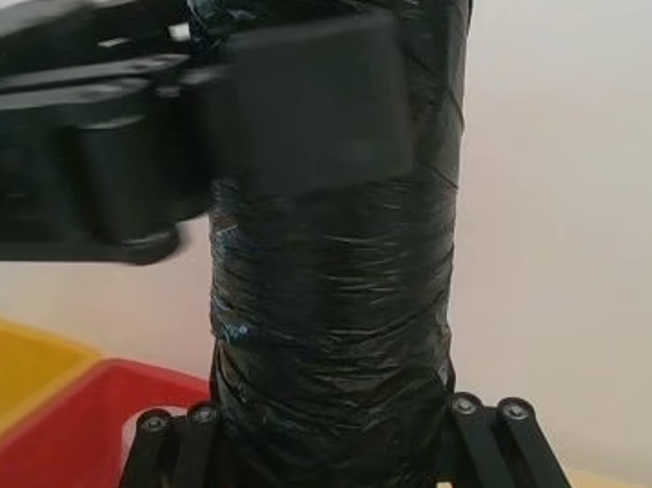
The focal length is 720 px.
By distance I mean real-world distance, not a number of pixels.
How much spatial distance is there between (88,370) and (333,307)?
39.6 centimetres

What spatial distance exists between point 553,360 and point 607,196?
4.42 inches

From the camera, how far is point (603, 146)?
419mm

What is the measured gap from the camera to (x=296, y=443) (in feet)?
0.435

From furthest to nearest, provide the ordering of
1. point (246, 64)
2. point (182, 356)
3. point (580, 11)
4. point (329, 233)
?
point (182, 356), point (580, 11), point (329, 233), point (246, 64)

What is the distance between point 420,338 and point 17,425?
350mm

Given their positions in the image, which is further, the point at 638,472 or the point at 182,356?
the point at 182,356

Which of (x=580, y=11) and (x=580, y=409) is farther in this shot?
(x=580, y=409)

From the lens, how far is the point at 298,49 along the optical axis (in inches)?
3.54

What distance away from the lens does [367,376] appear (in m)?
0.128

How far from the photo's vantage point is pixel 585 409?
1.543ft

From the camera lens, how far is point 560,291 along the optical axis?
1.492 feet

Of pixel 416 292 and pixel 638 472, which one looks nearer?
pixel 416 292

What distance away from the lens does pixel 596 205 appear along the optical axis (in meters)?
0.432

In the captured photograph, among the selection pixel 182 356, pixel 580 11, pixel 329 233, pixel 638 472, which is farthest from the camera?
pixel 182 356

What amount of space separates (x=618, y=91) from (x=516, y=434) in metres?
0.316

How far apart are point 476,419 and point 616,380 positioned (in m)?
0.352

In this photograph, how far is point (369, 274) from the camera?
0.118 metres

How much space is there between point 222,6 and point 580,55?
35.0 centimetres

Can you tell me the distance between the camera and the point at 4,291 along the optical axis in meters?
0.594

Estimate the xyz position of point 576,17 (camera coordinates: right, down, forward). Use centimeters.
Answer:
(14.1, -12.8, 39.7)

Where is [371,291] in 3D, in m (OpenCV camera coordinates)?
(0.007, 0.008, 0.120)

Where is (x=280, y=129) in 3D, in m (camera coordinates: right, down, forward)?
(-0.006, -0.015, 0.093)
